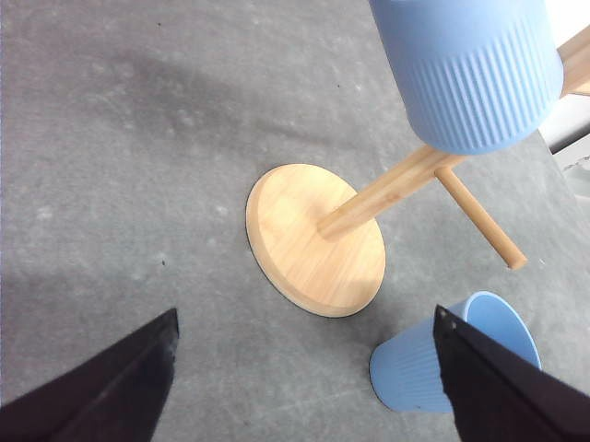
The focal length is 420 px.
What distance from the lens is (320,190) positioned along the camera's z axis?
0.408 m

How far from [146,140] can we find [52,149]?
0.068m

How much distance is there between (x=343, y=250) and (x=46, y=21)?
0.311 metres

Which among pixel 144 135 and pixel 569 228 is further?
pixel 569 228

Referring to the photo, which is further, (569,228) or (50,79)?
(569,228)

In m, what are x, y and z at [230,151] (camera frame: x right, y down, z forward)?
(-0.070, -0.063, 0.383)

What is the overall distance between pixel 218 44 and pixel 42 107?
7.85 inches

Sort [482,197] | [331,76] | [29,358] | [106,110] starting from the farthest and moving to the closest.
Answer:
[482,197], [331,76], [106,110], [29,358]

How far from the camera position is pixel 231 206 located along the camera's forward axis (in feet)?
1.167

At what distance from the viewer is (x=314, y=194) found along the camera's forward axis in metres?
0.401

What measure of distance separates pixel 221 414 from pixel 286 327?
81 millimetres

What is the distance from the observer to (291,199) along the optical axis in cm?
38.1

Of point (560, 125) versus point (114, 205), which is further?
point (560, 125)

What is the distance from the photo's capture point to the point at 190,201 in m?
0.335

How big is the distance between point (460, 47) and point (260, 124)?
0.880 feet

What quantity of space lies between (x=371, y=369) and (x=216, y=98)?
0.943 ft

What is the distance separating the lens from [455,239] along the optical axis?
531 mm

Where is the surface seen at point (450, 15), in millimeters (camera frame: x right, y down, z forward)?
(58, -84, 172)

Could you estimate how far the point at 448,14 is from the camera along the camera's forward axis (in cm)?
17.2

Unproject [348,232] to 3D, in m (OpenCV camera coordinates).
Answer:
(0.037, 0.011, 0.372)

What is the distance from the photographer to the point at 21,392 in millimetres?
221

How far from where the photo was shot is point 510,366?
0.091 metres

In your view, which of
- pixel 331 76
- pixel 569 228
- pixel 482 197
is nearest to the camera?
pixel 331 76
